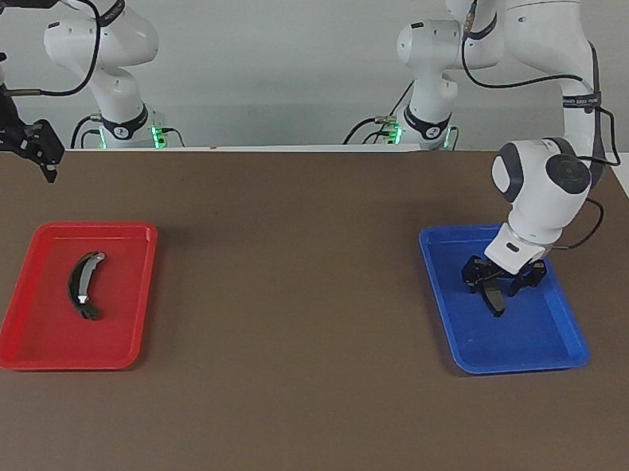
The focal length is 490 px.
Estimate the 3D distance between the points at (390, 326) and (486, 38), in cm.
67.5
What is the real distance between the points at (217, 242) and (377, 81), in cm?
110.2
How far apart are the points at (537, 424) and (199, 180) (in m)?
0.864
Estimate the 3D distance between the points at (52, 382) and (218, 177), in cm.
57.7
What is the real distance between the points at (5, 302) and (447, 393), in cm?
86.4
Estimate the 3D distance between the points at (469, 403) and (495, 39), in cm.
79.6
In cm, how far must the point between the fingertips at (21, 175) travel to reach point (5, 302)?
36.5
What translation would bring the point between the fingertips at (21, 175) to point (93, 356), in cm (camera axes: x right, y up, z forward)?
3.1, -31.2, 19.8
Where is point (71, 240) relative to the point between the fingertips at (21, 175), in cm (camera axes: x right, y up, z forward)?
-7.5, -9.3, 35.1
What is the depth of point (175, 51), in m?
1.692
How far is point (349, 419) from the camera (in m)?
0.863
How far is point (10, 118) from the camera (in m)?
0.612
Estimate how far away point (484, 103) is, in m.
1.939
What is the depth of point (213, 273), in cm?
103.4
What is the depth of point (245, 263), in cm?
104.7
